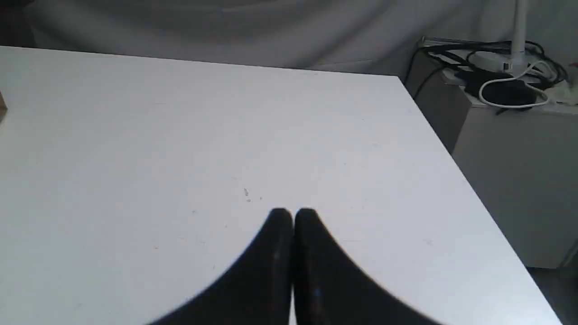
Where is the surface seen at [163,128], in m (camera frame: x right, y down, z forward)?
(-0.136, -0.012, 0.430)

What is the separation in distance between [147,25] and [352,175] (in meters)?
0.551

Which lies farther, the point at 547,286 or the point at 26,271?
the point at 547,286

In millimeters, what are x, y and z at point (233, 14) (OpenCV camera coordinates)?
(-113, -240, 782)

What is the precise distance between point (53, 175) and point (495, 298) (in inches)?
14.26

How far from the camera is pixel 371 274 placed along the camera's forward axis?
30.1cm

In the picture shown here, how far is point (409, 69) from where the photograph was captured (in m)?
0.949

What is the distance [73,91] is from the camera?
475 mm

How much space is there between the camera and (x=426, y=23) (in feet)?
2.922

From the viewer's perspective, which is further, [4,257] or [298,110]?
[298,110]

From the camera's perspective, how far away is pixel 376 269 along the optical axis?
1.002 ft

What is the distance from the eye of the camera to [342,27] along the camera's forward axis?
2.790 feet

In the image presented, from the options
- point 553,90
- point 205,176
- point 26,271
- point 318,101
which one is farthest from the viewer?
point 553,90

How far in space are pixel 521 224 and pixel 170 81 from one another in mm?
808

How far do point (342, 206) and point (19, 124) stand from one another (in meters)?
0.326

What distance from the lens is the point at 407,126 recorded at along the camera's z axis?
0.491m

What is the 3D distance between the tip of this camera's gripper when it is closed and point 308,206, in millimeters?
236

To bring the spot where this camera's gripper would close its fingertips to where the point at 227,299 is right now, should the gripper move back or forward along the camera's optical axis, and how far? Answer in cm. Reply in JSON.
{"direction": "back", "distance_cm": 5.2}

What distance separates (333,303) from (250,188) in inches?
11.89

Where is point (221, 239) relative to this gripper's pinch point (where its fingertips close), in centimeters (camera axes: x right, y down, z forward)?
(-5.5, 4.5, 19.2)

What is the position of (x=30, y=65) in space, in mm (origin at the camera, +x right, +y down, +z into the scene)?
(-327, -93, 515)

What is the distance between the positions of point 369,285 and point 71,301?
0.811 feet

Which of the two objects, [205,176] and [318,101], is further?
[318,101]

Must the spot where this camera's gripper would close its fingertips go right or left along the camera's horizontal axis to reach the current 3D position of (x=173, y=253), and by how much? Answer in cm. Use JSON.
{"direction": "left", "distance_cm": 8.6}

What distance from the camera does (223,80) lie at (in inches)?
21.46

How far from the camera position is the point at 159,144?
40.6 cm

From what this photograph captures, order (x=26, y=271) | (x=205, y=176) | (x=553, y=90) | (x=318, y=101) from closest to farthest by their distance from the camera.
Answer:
(x=26, y=271)
(x=205, y=176)
(x=318, y=101)
(x=553, y=90)
